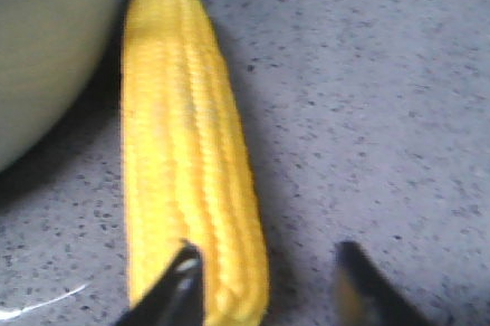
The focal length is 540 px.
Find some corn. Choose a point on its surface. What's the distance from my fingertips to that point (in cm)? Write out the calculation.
Where the fingertips would meet: at (271, 281), depth: about 11.7 cm
Corn: at (185, 156), depth: about 19.2 cm
Ahead = object depth - fingertip depth = 19.2 - 11.7 = 7.5 cm
Right of the fingertips: about -3.0 cm
Down from the fingertips: about -2.4 cm
Distance = sqrt(ahead^2 + right^2 + down^2) = sqrt(7.5^2 + (-3.0)^2 + (-2.4)^2) = 8.4 cm
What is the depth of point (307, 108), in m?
0.255
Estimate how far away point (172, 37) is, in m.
0.224
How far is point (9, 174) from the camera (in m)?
0.251
